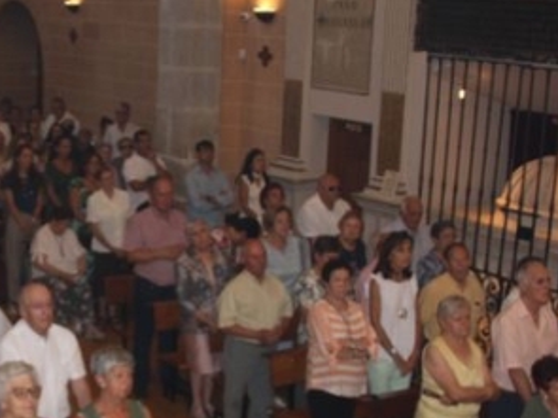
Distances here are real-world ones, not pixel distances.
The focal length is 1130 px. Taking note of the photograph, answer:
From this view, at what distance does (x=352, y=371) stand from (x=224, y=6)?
6691 millimetres

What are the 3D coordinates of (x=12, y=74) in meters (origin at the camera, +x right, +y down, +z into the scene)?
(-4.33, -2.19, 18.01)

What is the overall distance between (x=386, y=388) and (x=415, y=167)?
3.76 metres

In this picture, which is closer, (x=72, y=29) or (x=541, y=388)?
(x=541, y=388)

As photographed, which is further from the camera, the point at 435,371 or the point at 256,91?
the point at 256,91

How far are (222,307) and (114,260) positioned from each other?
94.3 inches

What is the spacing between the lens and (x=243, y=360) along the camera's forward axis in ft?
24.7

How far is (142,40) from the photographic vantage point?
13.7 metres

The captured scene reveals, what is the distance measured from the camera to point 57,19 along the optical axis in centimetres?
1578

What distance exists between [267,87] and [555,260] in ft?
14.2

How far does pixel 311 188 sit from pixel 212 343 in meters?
4.19

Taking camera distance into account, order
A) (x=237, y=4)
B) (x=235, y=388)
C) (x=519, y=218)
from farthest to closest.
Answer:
(x=237, y=4)
(x=519, y=218)
(x=235, y=388)

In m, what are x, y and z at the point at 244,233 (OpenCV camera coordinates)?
(-0.25, 0.18, 8.08)

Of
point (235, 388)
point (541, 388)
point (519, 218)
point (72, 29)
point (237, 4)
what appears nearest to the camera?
point (541, 388)

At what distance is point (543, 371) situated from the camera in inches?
217

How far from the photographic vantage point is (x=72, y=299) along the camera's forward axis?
28.1ft

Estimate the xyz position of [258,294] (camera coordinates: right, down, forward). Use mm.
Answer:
(-140, 558, 7405)

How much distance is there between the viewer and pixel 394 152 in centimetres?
1077

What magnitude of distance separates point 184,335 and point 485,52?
3.61 metres

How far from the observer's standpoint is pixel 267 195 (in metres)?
9.12

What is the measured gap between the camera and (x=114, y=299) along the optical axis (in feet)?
29.7

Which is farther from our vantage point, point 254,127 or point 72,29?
point 72,29

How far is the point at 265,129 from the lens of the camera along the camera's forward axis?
41.2 feet
